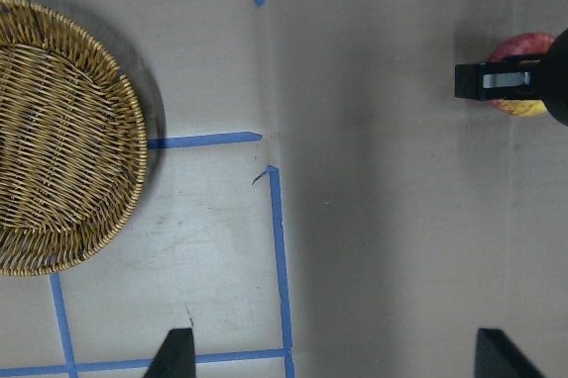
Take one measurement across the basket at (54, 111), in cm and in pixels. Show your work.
Real span ≈ 22.9 cm
Edges: (56, 13), (56, 270)
Apparent span = 270 - 13 = 257 px
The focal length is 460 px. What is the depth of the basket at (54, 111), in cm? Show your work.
Distance = focal length * real span / apparent span = 460 * 22.9 / 257 = 41.0 cm
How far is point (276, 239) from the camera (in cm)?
46.8
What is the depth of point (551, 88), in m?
0.29
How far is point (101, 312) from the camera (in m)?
0.48
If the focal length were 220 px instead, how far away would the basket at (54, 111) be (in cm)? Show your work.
Distance = focal length * real span / apparent span = 220 * 22.9 / 257 = 19.6 cm
